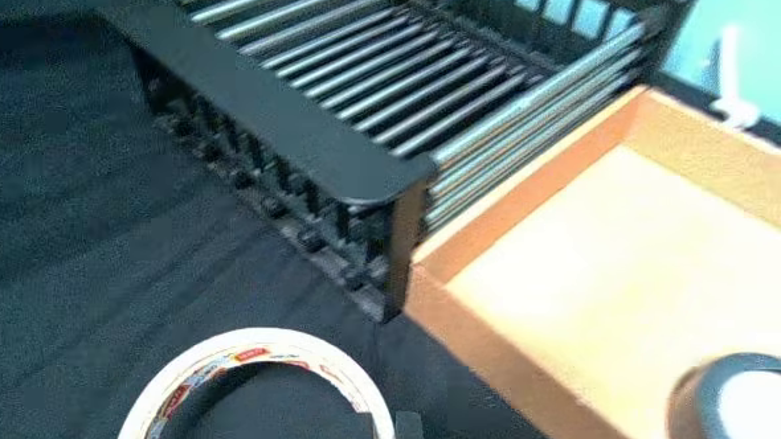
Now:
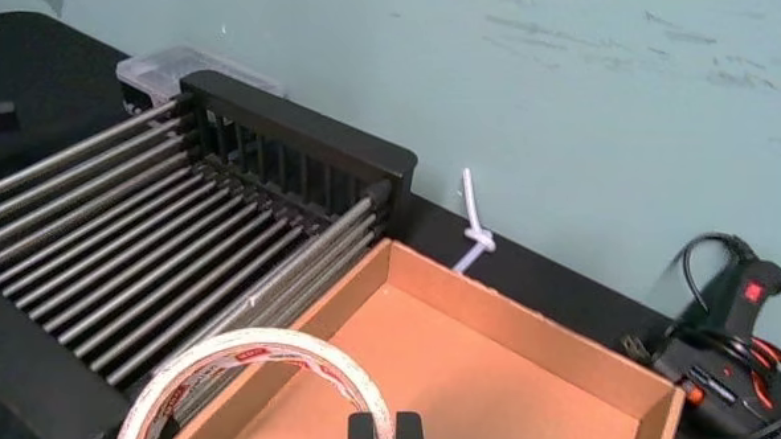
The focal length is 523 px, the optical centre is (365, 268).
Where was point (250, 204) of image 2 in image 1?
[462, 49]
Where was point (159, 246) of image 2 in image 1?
[365, 81]
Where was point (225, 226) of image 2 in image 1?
[437, 67]
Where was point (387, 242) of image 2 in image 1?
[641, 90]
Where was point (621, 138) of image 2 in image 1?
out of view
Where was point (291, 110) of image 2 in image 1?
out of view
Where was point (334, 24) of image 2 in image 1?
out of view
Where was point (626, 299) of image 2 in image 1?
out of view
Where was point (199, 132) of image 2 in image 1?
out of view
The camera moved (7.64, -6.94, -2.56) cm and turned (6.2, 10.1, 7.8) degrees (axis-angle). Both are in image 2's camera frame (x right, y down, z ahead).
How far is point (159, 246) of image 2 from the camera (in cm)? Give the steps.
In image 1: (365, 81)
Lens distortion: small
With the camera's turn undone = (365, 81) rotated by (-6.2, -10.1, -7.8) degrees = (252, 148)
Disparity in y = 148 − 246 = -98 px
Pixels from centre = 148 − 268 = -120 px
Depth = (focal length × move down − pixels from centre × move ahead) ÷ disparity = (523 × (-6.94) − (-120) × (-2.56)) ÷ (-98) = (-3629.62 − 307.2) ÷ (-98) = -3936.82 ÷ (-98) = 40.2 cm
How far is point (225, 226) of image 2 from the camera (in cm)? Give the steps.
In image 1: (437, 67)
Lens distortion: small
With the camera's turn undone = (437, 67) rotated by (-6.2, -10.1, -7.8) degrees = (321, 129)
Disparity in y = 129 − 226 = -97 px
Pixels from centre = 129 − 268 = -139 px
Depth = (focal length × move down − pixels from centre × move ahead) ÷ disparity = (523 × (-6.94) − (-139) × (-2.56)) ÷ (-97) = (-3629.62 − 355.84) ÷ (-97) = -3985.46 ÷ (-97) = 41.1 cm
